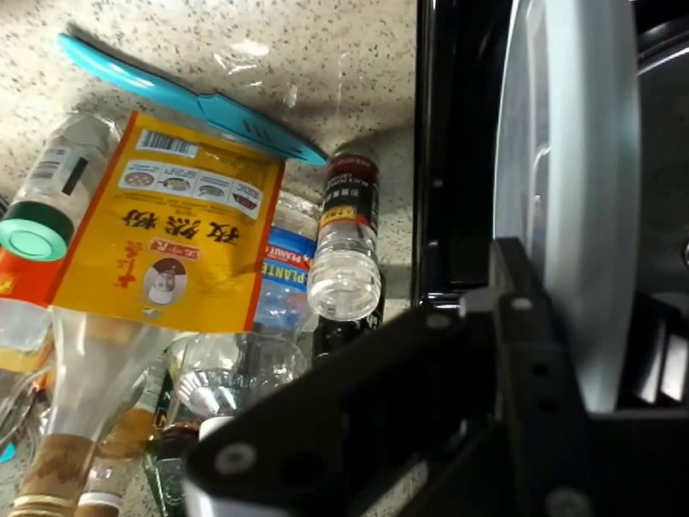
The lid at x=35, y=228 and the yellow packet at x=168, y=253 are 8 centimetres apart.
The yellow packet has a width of 12 centimetres.
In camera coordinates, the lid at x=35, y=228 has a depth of 38 centimetres.
